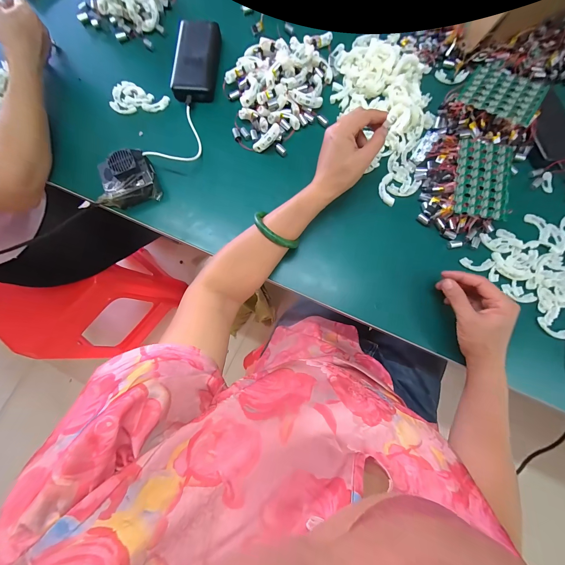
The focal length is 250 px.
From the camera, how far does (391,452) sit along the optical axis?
0.766 feet

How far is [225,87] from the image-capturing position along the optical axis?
17.75 inches

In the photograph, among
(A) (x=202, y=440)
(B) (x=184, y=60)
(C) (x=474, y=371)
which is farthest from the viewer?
(B) (x=184, y=60)

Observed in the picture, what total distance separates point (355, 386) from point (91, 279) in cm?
74.1

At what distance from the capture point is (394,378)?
48.0 cm

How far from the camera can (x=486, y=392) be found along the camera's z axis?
0.334 meters

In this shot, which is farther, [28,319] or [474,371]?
[28,319]

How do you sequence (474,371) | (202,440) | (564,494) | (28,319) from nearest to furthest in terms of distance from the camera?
(202,440), (474,371), (28,319), (564,494)

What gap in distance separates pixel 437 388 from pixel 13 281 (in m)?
0.952

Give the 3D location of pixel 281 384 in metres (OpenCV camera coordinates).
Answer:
(-0.001, 0.102, 0.248)

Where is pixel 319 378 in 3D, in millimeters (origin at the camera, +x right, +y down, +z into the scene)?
(39, 103, 265)

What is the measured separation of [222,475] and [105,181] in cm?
44.7

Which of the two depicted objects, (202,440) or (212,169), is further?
(212,169)

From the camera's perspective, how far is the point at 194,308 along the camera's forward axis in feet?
1.019

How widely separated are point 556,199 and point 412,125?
0.271 metres

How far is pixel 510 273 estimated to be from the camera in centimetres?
38.4

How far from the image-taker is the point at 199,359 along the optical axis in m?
0.240

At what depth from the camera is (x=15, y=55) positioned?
382 mm

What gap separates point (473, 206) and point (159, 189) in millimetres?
505

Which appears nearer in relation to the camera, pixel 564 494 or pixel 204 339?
pixel 204 339

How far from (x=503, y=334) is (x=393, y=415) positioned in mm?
198

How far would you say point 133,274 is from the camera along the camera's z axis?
78.9cm

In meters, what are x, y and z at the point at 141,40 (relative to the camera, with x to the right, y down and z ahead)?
(-0.279, -0.478, 0.489)
